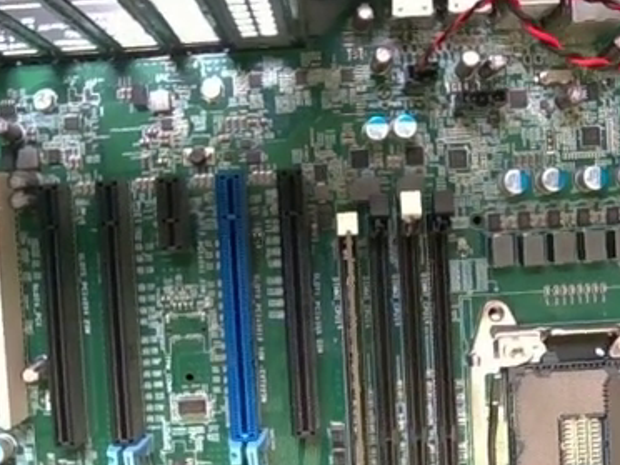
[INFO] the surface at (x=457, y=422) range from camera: 8.8 inches
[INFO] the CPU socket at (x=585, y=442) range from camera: 8.9 inches
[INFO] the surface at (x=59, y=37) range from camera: 8.1 inches
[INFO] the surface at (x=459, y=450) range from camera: 8.8 inches
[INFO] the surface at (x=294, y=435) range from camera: 8.9 inches
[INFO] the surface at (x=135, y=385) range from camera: 8.9 inches
